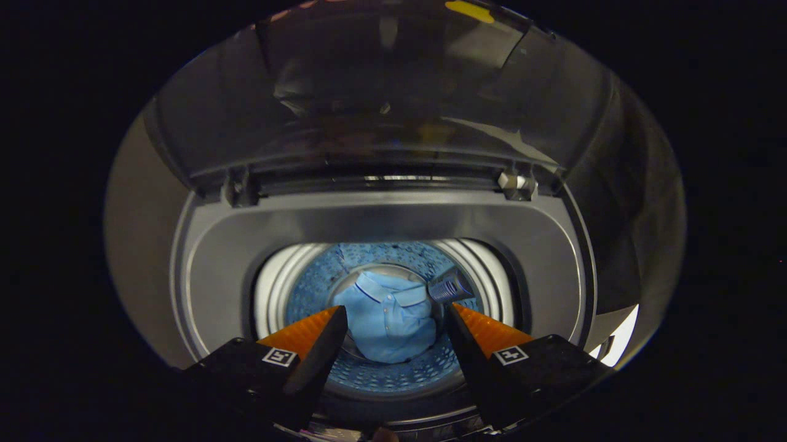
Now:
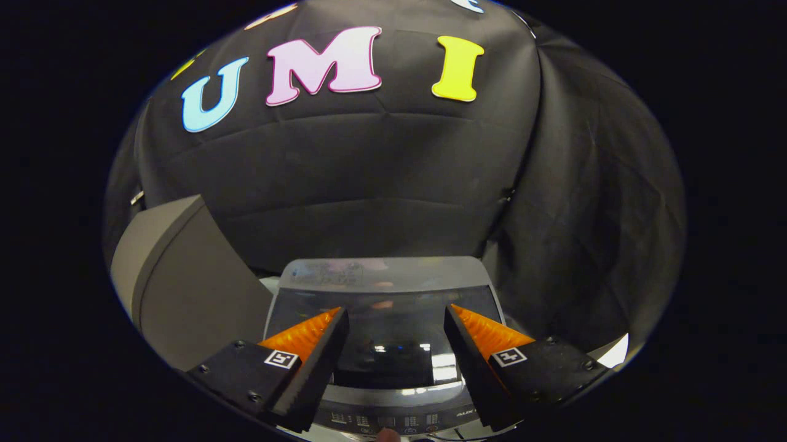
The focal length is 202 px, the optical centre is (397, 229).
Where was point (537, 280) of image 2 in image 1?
hidden
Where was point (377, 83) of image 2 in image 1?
out of view
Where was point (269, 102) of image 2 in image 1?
out of view
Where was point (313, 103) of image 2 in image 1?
out of view
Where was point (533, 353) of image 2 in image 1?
on the gripper
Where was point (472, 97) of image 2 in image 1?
out of view
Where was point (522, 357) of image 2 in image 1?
on the gripper
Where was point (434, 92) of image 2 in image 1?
out of view
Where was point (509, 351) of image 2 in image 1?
on the gripper
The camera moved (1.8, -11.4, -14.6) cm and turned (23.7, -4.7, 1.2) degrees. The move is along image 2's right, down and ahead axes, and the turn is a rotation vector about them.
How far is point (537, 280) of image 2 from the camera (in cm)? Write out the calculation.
Match in image 1: hidden, so can't triangulate
Estimated depth ≈ 68.7 cm
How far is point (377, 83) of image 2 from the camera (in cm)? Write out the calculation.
Match in image 1: out of view, so can't triangulate
Estimated depth ≈ 43.7 cm
